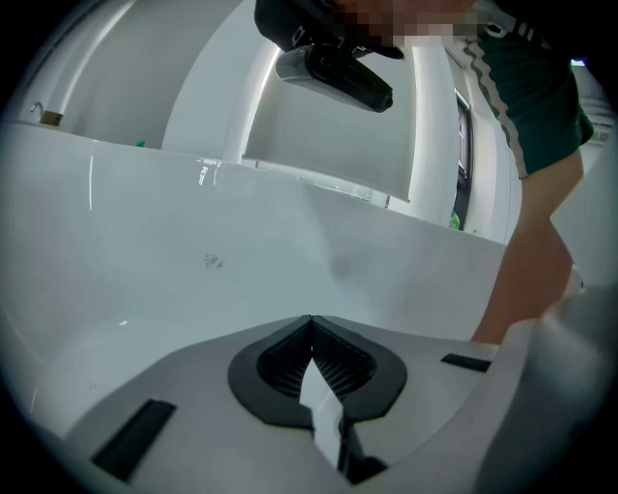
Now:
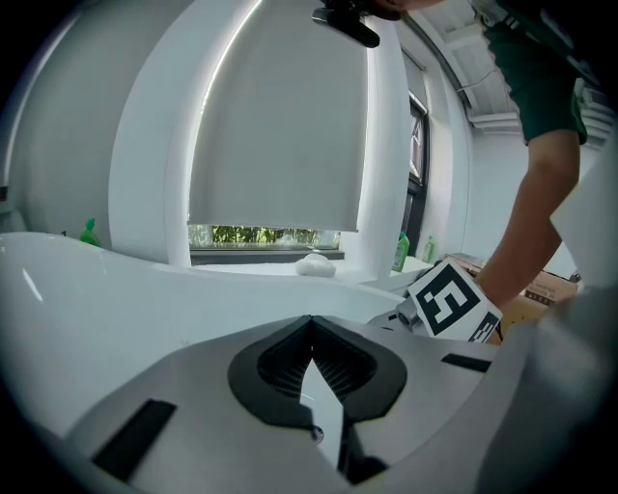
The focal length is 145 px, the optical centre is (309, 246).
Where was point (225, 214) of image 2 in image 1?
[282, 155]
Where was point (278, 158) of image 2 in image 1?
[338, 115]
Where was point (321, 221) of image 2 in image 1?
[374, 182]
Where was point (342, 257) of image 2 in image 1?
hidden
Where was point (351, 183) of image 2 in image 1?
[404, 153]
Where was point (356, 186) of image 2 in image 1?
[409, 157]
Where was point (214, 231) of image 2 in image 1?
hidden
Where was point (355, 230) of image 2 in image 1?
[407, 200]
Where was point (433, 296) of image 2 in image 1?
moved
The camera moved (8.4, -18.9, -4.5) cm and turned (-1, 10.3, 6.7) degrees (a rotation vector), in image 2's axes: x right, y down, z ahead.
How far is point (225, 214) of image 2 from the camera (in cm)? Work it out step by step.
In image 1: (282, 155)
Lens distortion: too large to triangulate
Depth by eye ~ 45.9 cm
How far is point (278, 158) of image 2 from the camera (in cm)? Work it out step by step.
In image 1: (338, 115)
Lens distortion: too large to triangulate
Depth by eye ~ 48.9 cm
